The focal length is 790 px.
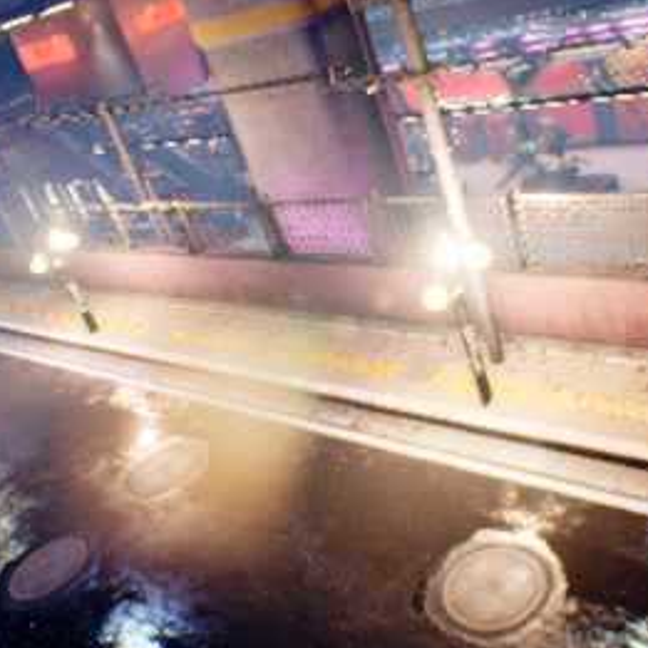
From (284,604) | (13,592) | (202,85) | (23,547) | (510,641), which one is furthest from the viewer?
(202,85)

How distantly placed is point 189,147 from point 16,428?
3443 centimetres

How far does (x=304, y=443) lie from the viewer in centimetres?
1139

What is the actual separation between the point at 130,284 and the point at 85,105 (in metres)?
35.9

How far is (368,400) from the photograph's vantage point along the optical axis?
1139 centimetres

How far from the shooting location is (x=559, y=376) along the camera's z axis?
1037 cm

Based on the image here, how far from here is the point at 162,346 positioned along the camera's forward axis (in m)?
15.5

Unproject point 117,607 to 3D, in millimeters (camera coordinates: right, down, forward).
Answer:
(-2439, 3380, 9694)

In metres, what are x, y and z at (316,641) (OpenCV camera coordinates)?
(-0.06, 3.25, 8.18)

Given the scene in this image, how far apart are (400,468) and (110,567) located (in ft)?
12.9

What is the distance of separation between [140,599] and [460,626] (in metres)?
4.03

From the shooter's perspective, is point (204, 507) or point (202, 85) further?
point (202, 85)

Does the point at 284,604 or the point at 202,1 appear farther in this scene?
the point at 202,1

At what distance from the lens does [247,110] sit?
15261 millimetres

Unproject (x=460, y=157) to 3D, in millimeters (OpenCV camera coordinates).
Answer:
(6719, -8111, 38321)

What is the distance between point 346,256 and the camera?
13.0 m

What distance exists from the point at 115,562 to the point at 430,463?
4269 millimetres

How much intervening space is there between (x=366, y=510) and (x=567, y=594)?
110 inches

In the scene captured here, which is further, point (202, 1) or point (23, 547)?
point (202, 1)

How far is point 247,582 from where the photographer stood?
930 centimetres

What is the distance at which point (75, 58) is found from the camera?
1927 inches

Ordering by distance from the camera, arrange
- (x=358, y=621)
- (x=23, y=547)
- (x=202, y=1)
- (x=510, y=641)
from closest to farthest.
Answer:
(x=510, y=641) → (x=358, y=621) → (x=23, y=547) → (x=202, y=1)

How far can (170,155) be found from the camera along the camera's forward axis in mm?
47480
